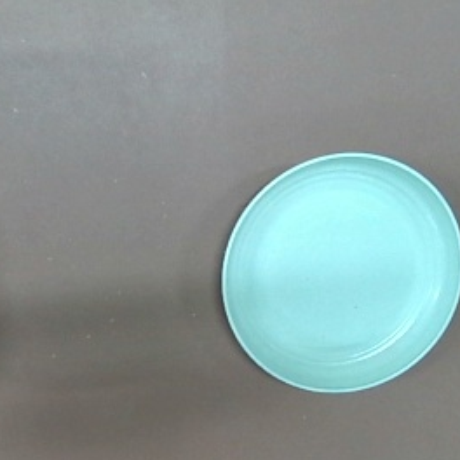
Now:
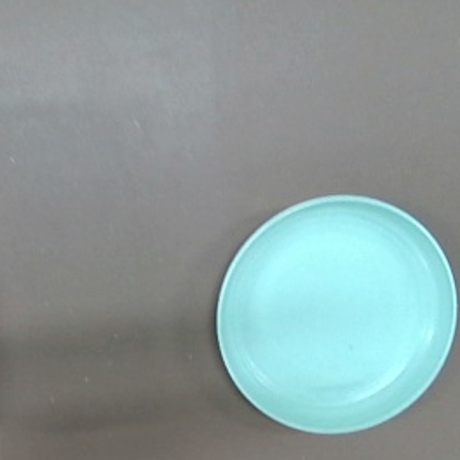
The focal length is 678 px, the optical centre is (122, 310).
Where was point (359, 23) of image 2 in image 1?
out of view
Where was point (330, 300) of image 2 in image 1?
[336, 259]
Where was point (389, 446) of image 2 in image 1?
[391, 407]
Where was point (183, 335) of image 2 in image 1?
[187, 292]
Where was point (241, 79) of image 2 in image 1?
[252, 29]
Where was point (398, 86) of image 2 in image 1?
[412, 39]
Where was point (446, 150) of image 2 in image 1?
out of view
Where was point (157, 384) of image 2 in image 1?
[160, 341]
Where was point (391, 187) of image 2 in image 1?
[401, 144]
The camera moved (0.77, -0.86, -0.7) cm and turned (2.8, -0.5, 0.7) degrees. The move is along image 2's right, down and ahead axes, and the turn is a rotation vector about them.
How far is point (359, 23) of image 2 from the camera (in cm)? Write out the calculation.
Match in image 1: out of view, so can't triangulate
Estimated depth ≈ 53.7 cm
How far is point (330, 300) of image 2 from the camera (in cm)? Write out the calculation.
Match in image 1: (336, 259)
Lens distortion: small
With the camera's turn undone = (336, 259) rotated by (-2.8, 0.5, -0.7) degrees = (342, 289)
Parallax in x = 342 − 330 = 12 px
Pixels from centre = 342 − 122 = 220 px
Depth = (focal length × move right − pixels from centre × move ahead) / parallax = (678 × 0.77 − 220 × (-0.7)) / 12 = (522.06 − (-154)) / 12 = 676.06 / 12 = 56.3 cm
